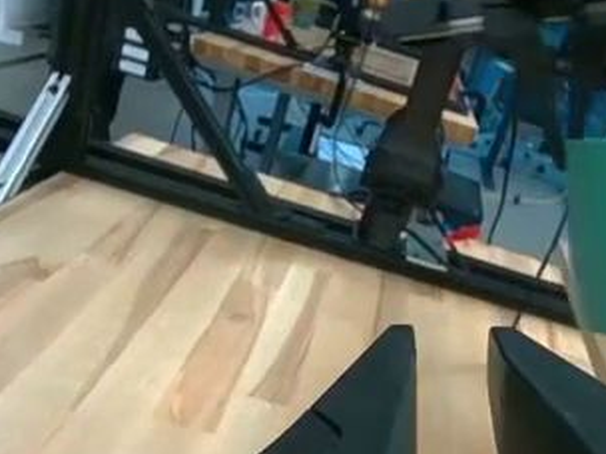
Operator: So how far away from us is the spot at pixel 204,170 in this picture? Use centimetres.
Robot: 84.1 cm
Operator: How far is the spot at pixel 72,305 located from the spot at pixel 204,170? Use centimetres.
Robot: 33.6 cm
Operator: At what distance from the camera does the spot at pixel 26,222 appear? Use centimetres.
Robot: 64.3 cm
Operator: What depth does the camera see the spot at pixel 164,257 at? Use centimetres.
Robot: 64.3 cm
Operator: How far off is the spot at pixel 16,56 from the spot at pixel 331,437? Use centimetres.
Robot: 436.4 cm
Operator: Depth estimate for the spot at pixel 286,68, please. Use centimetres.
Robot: 172.7 cm
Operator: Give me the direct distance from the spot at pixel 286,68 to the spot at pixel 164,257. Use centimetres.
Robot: 117.4 cm
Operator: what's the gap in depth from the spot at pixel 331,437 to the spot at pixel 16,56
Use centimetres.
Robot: 393.4 cm
